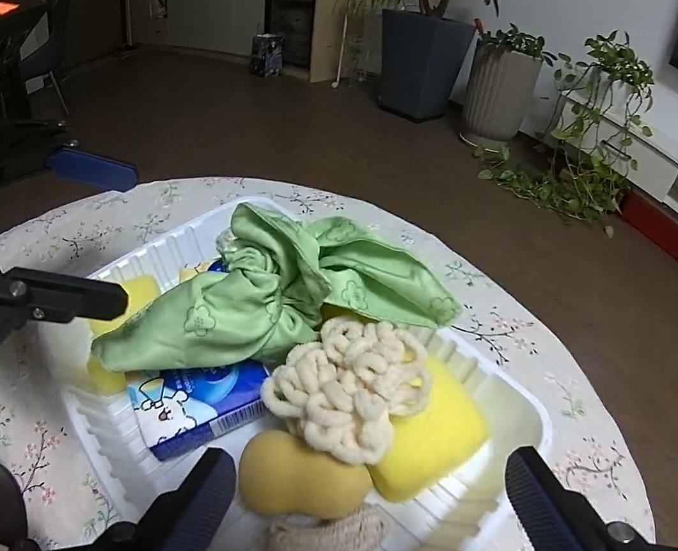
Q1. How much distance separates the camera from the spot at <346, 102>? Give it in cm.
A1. The spot at <346, 102> lies at roughly 194.0 cm from the camera.

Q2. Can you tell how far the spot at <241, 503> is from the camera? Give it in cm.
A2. The camera is separated from the spot at <241, 503> by 16.9 cm.

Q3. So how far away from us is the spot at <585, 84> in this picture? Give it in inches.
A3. The distance from the camera to the spot at <585, 84> is 47.0 in.

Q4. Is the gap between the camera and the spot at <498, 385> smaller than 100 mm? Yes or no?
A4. No

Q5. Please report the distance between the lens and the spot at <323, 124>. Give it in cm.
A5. The distance from the camera to the spot at <323, 124> is 170.1 cm.

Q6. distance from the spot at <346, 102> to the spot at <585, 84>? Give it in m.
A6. Straight-line distance, the spot at <346, 102> to the spot at <585, 84>: 1.177 m.

